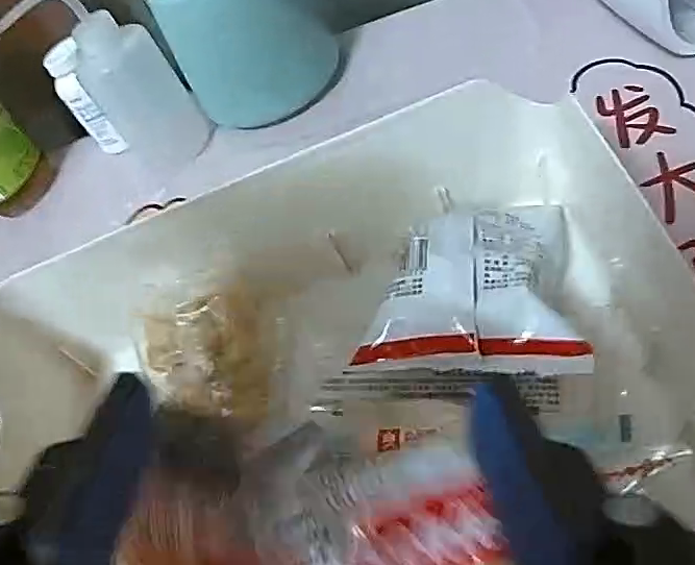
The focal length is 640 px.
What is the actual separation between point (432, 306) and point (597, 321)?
8.5 cm

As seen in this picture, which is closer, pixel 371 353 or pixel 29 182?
pixel 371 353

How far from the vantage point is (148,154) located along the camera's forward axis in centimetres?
44.3

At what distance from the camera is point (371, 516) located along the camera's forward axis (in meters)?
0.213

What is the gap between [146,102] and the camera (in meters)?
0.410

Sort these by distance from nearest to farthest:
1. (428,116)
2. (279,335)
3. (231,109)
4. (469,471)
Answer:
(469,471)
(428,116)
(279,335)
(231,109)

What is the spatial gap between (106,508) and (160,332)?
0.657 feet

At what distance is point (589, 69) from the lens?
0.361 metres

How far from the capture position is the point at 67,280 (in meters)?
0.308

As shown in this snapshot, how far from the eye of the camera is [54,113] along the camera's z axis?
537mm

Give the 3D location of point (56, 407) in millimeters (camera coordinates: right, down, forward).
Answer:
(-158, 71, 320)

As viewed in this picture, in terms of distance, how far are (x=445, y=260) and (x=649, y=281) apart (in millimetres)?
79

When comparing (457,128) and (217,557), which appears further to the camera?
(457,128)

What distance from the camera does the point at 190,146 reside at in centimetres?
44.3

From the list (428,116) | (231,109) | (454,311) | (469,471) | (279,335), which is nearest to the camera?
(469,471)

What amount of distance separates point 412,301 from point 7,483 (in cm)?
20.8

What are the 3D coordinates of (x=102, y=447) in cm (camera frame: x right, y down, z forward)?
(-3.9, 2.7, 9.5)

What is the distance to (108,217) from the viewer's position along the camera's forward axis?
449 mm

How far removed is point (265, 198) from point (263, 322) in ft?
0.194

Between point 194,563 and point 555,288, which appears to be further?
point 555,288

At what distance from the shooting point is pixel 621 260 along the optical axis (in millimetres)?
242

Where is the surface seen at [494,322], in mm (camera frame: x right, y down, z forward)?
(55, 15, 233)

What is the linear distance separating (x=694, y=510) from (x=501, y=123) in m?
0.187
